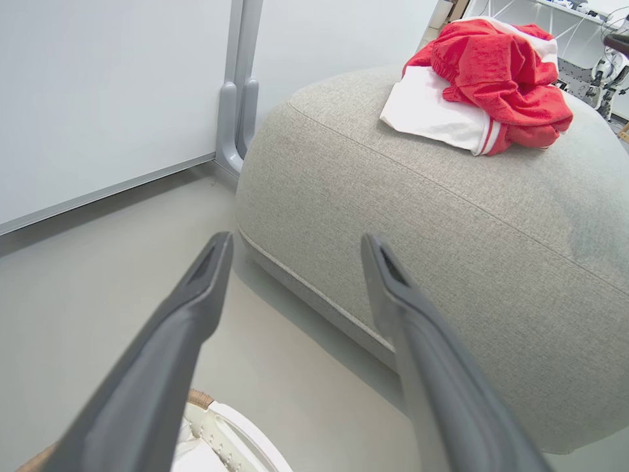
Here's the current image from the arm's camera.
Which way does the clothing travel if it's shoved inward, toward the photo's middle, left or right?
Options: right | left

left

A crop window starts centred on the image; to move it farther from the clothing, should it slide left or right?
Options: right | left

left

